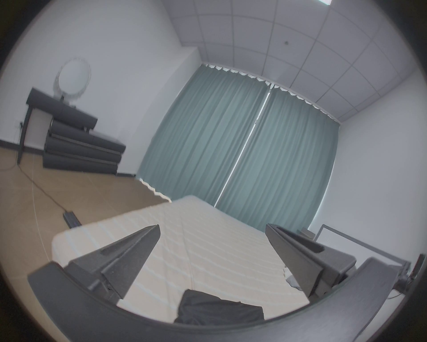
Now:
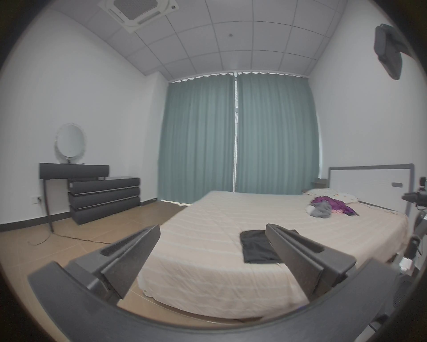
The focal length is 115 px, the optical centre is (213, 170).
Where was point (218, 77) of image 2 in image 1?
[252, 80]
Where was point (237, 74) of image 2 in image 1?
[273, 86]
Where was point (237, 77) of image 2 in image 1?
[272, 89]
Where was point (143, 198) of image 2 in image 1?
[121, 168]
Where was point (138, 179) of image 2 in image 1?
[124, 147]
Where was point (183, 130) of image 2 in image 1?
[192, 117]
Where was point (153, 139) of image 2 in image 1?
[158, 113]
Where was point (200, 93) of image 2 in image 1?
[227, 88]
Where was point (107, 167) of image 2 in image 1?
[95, 120]
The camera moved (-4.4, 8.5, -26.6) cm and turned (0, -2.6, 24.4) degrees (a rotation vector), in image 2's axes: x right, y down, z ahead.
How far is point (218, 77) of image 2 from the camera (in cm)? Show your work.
In image 1: (252, 80)
Lens distortion: too large to triangulate
Depth by eye ≈ 210.3 cm
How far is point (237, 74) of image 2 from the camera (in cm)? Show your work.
In image 1: (273, 86)
Lens distortion: too large to triangulate
Depth by eye ≈ 202.1 cm
